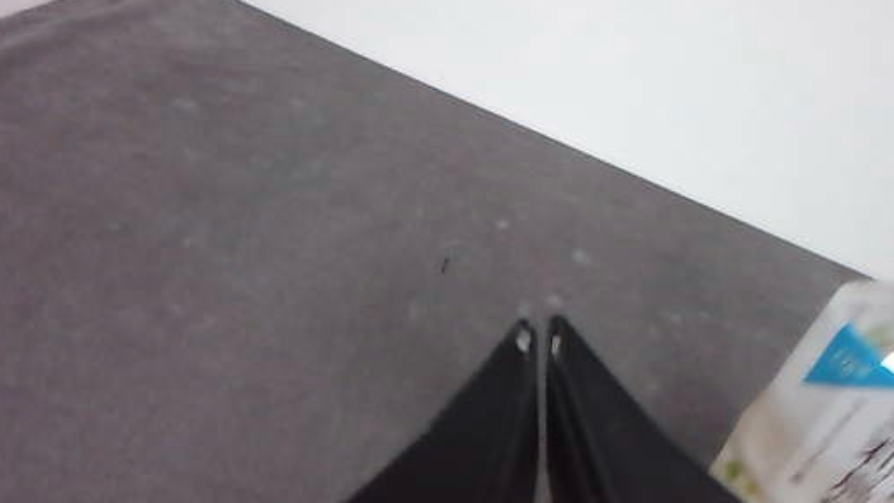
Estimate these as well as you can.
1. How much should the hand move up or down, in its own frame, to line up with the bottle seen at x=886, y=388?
Down: 97 millimetres.
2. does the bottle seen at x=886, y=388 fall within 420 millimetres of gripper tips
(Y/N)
Y.
